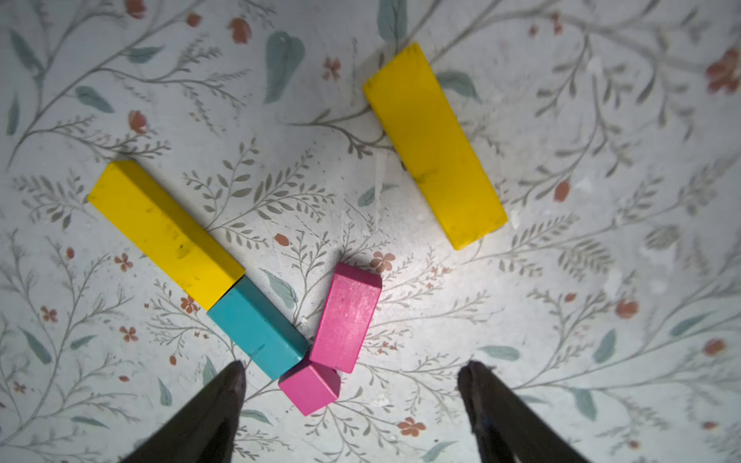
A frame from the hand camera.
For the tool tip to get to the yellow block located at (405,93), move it 19 millimetres right, 86 millimetres up and 68 millimetres forward.
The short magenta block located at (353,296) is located 55 millimetres from the end effector's fingertips.
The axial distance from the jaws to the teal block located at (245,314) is 55 millimetres.
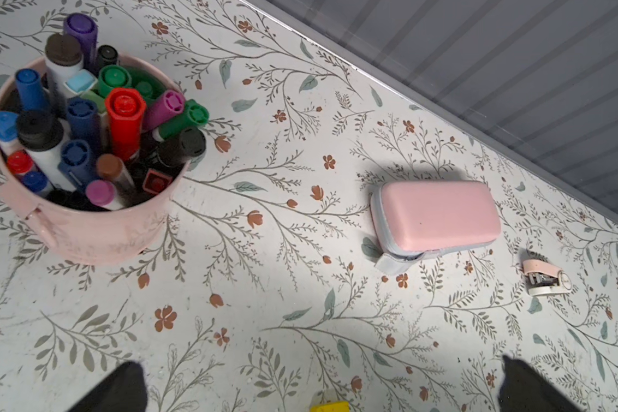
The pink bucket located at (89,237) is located 169 millimetres from the end effector's fingertips.
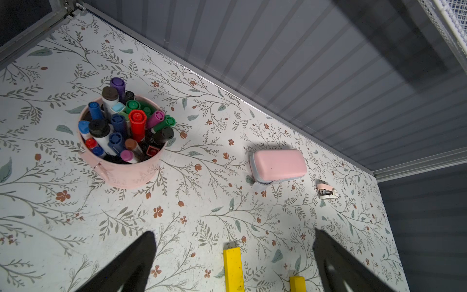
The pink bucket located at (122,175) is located 175 millimetres from the end effector's fingertips.
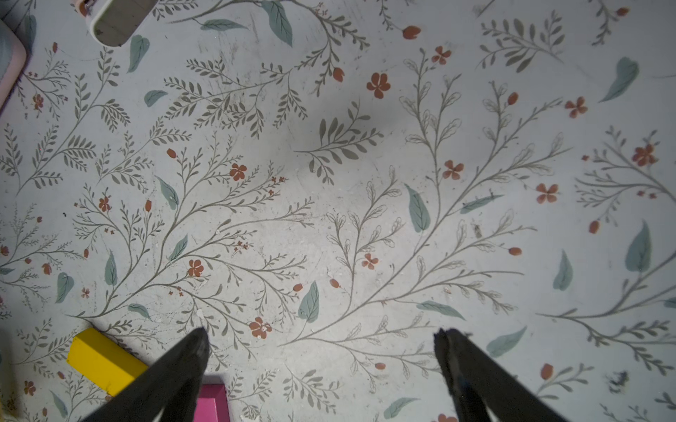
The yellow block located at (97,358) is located 253 millimetres from the end effector's fingertips.
